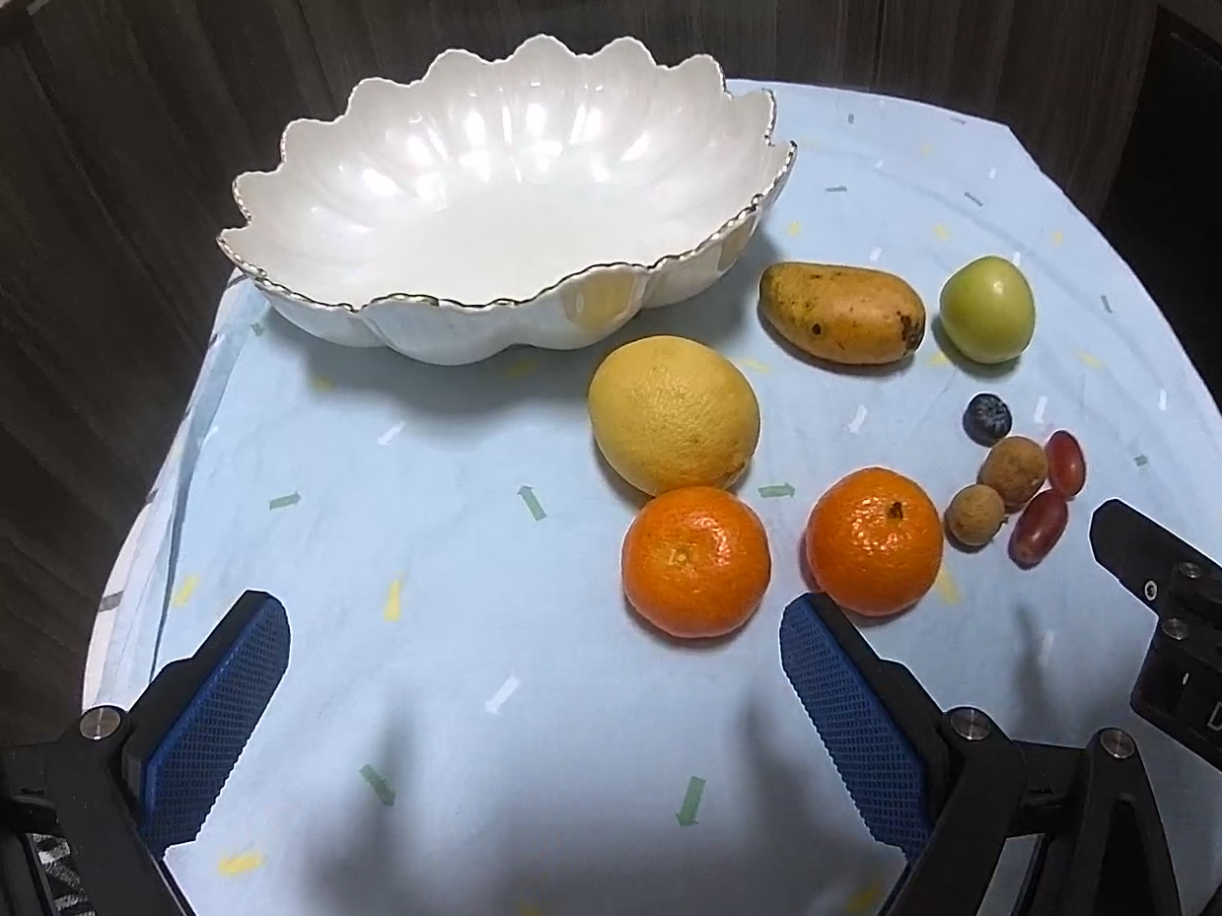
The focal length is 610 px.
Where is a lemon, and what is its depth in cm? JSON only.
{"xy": [676, 419], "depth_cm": 17.8}
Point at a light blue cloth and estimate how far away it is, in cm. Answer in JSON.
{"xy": [528, 891], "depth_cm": 13.5}
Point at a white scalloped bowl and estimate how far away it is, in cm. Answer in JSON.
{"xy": [543, 192], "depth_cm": 33.8}
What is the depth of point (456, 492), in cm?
22.5
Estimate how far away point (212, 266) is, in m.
0.738
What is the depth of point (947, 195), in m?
0.298
